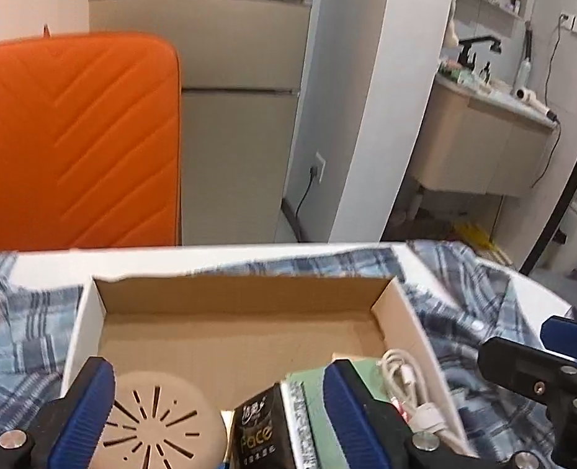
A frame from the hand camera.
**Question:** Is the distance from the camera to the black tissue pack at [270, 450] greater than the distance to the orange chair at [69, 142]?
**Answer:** No

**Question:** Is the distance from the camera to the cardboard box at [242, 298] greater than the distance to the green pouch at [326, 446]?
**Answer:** Yes

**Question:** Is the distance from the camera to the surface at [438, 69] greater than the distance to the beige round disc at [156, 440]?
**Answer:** Yes

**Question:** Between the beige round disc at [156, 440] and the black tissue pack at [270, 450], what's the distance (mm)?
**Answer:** Approx. 62mm

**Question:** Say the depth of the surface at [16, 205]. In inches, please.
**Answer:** Approx. 18.3in

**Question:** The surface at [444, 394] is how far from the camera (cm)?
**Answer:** Approx. 23.0cm

